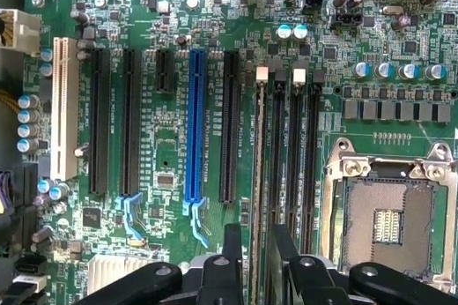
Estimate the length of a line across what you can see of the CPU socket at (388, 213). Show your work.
Real size ≈ 7.7 cm
Opposite edges: (322, 210), (456, 217)
Size in the image = √((456 - 322)² + (217 - 210)²) = 134 px
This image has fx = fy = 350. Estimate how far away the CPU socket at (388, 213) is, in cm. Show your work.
Depth = focal length × real size / size in the image = 350 × 7.7 / 134 = 20.1 cm
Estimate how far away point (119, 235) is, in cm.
22.0
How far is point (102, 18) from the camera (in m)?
0.217
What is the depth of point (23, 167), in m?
0.210
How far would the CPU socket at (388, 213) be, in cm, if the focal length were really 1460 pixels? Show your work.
Depth = focal length × real size / size in the image = 1460 × 7.7 / 134 = 83.9 cm
